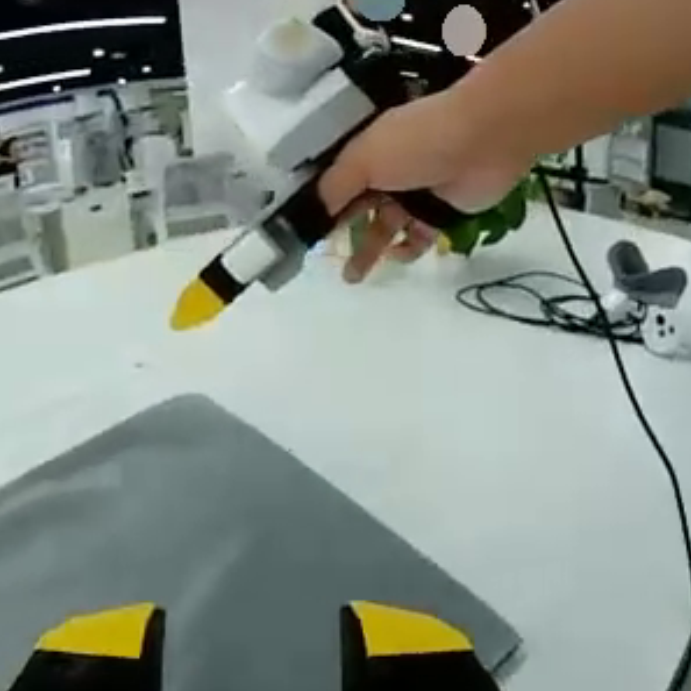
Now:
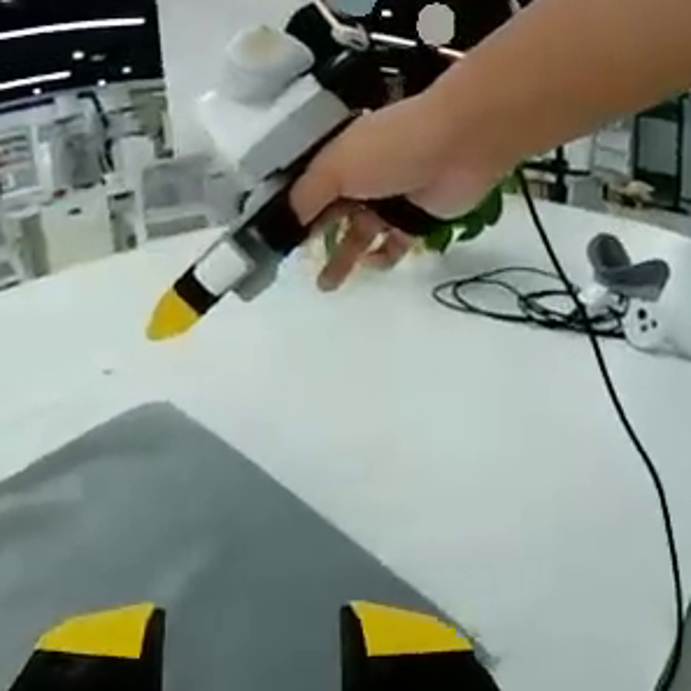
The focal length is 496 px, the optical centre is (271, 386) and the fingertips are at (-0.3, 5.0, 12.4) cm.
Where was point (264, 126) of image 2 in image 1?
[294, 117]
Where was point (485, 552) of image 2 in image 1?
[512, 549]
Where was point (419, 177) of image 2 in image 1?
[443, 173]
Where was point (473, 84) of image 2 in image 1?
[492, 87]
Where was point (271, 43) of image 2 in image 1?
[301, 35]
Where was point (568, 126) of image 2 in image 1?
[588, 126]
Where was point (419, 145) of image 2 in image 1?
[442, 143]
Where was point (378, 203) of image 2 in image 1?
[403, 195]
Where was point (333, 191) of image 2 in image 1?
[361, 183]
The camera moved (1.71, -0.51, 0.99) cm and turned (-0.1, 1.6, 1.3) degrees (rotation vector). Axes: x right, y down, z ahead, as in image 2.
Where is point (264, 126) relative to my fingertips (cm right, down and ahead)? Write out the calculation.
Match in image 1: (294, 117)
Lens distortion: too large to triangulate
Estimated depth: about 22.1 cm
Right of the camera: about -0.3 cm
Down from the camera: about -12.8 cm
Offset = (right, down, depth) - fingertips = (-0.3, -12.8, 22.1) - (-0.3, 5.0, 12.4) = (0.0, -17.8, 9.7) cm
Between the fingers? no
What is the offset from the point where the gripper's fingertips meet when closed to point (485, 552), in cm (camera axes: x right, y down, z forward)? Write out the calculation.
Match in image 1: (512, 549)
Lens distortion: too large to triangulate
Estimated depth: about 29.3 cm
Right of the camera: about 14.2 cm
Down from the camera: about 11.0 cm
Offset = (right, down, depth) - fingertips = (14.2, 11.0, 29.3) - (-0.3, 5.0, 12.4) = (14.5, 6.0, 16.9) cm
Between the fingers? no
